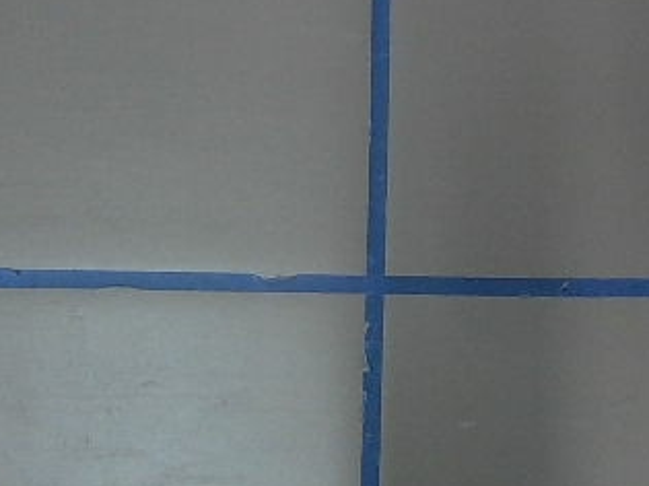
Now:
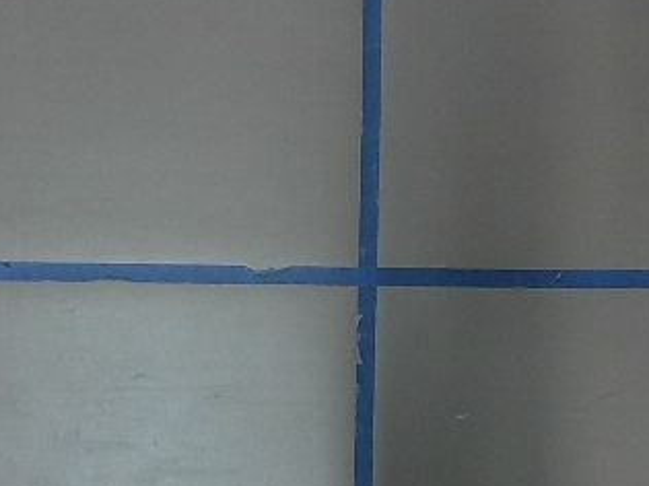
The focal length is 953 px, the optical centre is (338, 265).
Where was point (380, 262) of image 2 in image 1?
[388, 270]
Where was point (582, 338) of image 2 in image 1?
[588, 347]
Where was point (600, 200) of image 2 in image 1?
[607, 210]
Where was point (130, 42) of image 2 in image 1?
[141, 51]
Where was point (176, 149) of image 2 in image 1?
[185, 157]
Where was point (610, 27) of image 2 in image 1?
[618, 38]
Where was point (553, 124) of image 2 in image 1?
[560, 134]
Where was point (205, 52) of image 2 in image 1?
[214, 62]
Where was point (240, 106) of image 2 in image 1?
[249, 115]
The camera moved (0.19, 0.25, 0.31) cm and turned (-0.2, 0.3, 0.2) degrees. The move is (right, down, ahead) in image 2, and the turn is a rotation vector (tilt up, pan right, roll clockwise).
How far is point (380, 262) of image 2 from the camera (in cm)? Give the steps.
In image 1: (388, 270)
Lens distortion: small
With the camera's turn undone = (388, 270) rotated by (0.2, -0.3, -0.2) degrees = (383, 267)
Parallax in y = 267 − 262 = 5 px, too small to triangulate
Depth by eye ≈ 50.6 cm
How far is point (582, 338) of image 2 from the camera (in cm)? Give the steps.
In image 1: (588, 347)
Lens distortion: small
With the camera's turn undone = (588, 347) rotated by (0.2, -0.3, -0.2) degrees = (583, 343)
Parallax in y = 343 − 338 = 5 px, too small to triangulate
Depth by eye ≈ 50.9 cm
